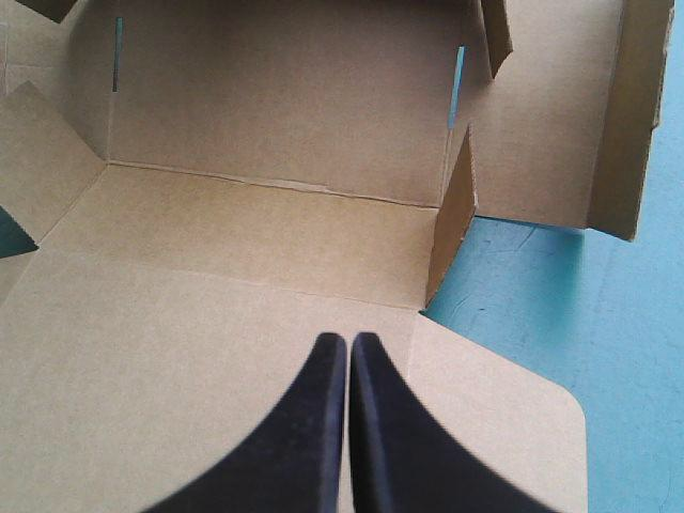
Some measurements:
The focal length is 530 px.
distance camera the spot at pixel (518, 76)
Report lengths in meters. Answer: Approx. 0.370 meters.
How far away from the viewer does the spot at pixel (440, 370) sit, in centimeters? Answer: Approx. 31.5 centimeters.
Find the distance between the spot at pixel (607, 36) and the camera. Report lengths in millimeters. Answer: Approx. 354 millimeters.
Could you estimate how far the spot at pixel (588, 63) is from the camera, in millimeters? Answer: Approx. 358 millimeters.
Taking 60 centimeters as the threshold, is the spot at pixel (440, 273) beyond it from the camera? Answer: Nope.
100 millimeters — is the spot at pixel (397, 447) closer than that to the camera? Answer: Yep.
